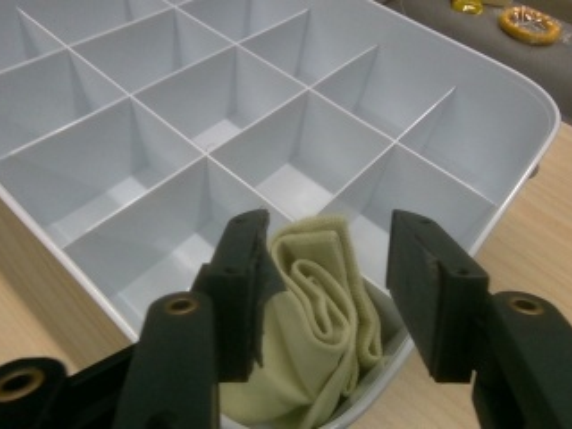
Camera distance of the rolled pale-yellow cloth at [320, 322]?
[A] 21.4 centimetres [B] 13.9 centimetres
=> B
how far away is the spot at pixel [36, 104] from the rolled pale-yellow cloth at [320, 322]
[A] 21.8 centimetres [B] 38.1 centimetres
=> A
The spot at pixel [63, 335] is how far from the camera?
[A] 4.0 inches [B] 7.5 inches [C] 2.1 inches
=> B
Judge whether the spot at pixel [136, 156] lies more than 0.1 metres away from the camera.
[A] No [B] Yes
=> B
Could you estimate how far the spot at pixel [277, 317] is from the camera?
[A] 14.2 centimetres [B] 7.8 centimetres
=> A
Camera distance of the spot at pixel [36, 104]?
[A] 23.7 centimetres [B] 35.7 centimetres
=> A
